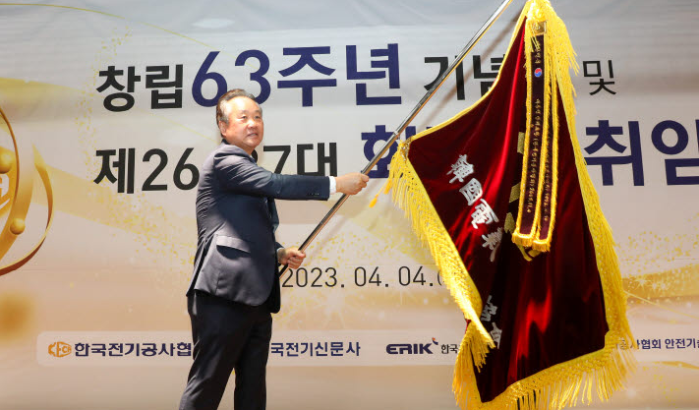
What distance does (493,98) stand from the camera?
6.42 feet

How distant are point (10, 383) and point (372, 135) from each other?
2.47 metres

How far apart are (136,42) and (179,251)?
130cm

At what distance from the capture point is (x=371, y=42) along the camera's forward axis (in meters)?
3.26

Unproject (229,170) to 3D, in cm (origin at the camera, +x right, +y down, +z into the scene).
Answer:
(-39, -11, 172)

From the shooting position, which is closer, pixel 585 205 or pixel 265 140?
pixel 585 205

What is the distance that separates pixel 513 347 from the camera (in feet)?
5.95

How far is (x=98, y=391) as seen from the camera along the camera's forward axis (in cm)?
286

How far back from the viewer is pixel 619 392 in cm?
295

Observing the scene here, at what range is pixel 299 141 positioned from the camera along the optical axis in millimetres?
3110

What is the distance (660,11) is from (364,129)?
1833mm

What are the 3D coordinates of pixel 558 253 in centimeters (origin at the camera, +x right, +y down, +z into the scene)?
(67, 16, 183)

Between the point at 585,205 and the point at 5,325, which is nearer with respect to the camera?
the point at 585,205

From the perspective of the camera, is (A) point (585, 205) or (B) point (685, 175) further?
(B) point (685, 175)

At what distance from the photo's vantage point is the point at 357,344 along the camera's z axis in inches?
116

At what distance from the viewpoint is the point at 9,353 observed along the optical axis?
9.47 ft

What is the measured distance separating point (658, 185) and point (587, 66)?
30.2 inches

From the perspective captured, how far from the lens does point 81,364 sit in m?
2.88

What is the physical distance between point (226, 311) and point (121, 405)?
5.44 feet

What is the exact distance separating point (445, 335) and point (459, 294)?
1.26 m

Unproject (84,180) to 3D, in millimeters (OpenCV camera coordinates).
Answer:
(-1546, -144, 3045)
